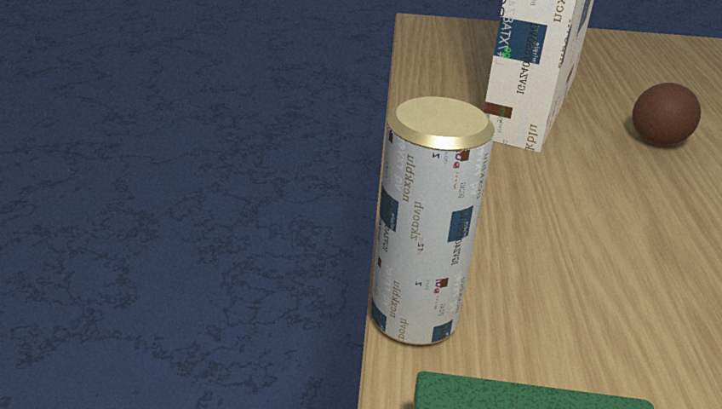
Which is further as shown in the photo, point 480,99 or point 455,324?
point 480,99

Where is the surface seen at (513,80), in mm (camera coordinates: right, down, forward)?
(130, -105, 555)

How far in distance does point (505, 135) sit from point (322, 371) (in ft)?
2.445

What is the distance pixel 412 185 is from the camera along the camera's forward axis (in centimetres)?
31.5

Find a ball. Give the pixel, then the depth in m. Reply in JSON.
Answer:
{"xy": [666, 114], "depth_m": 0.568}

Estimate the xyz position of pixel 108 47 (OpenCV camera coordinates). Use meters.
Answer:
(-0.957, -0.596, 2.473)

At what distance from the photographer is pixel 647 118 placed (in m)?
0.578

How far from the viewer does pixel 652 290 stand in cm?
42.7

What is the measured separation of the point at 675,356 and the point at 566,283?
0.256 feet

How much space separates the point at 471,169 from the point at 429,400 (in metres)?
0.108

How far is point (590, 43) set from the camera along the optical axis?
0.835 m

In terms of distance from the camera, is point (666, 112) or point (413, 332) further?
point (666, 112)

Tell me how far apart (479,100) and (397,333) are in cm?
36.2

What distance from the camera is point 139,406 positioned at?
1.113m

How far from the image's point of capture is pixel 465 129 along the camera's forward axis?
30.9 centimetres

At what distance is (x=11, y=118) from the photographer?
1.956 metres

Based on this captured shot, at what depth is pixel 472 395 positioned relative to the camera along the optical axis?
297 millimetres
